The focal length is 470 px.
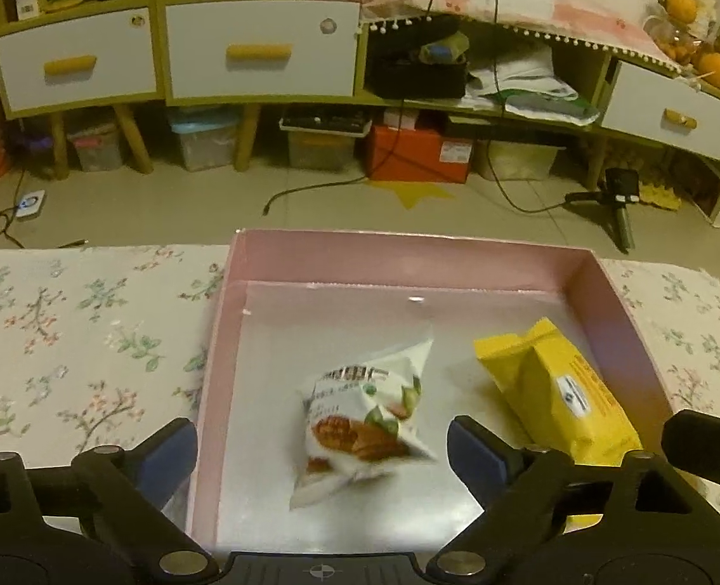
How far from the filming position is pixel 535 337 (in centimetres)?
25.7

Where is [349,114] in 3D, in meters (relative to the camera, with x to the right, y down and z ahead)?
(-0.019, -0.374, 0.949)

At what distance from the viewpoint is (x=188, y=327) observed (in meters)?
0.289

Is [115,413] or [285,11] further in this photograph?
[285,11]

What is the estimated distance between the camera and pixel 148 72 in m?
0.793

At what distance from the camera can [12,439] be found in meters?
0.213

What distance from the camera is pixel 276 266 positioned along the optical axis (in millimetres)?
310

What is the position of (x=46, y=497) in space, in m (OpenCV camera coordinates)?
(-0.063, 0.042, 0.074)

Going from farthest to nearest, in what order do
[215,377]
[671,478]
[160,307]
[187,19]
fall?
1. [187,19]
2. [160,307]
3. [215,377]
4. [671,478]

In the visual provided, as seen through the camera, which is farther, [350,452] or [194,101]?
[194,101]

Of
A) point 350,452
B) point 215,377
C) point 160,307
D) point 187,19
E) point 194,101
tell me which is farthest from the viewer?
point 194,101

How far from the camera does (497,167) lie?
1.055 m

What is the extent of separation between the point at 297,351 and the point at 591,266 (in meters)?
0.215

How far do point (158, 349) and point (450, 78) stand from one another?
810 mm

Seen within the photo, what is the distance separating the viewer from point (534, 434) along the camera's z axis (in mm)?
238

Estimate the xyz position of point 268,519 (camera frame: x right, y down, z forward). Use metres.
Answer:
(-0.043, 0.110, 0.208)

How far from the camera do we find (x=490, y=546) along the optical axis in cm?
6.4

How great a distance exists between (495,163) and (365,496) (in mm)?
971

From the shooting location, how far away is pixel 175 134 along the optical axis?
3.318ft

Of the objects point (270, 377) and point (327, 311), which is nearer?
point (270, 377)

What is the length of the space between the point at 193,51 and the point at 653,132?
103.4 cm

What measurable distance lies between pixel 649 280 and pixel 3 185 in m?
1.298
